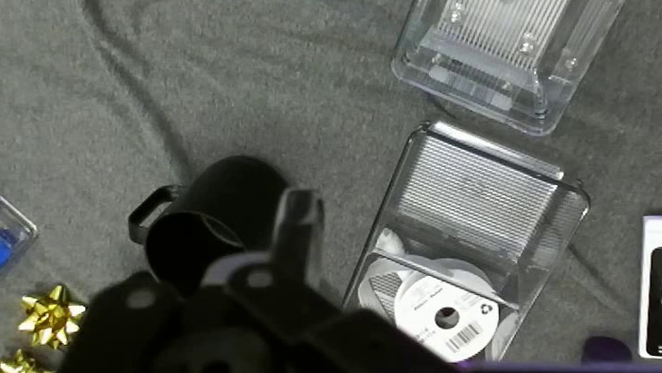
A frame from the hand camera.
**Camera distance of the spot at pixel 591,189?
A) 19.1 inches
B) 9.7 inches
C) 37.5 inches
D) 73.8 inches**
A

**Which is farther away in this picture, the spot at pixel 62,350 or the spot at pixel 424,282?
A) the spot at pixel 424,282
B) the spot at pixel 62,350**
B

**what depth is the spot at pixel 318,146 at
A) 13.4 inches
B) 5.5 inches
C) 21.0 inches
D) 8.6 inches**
C

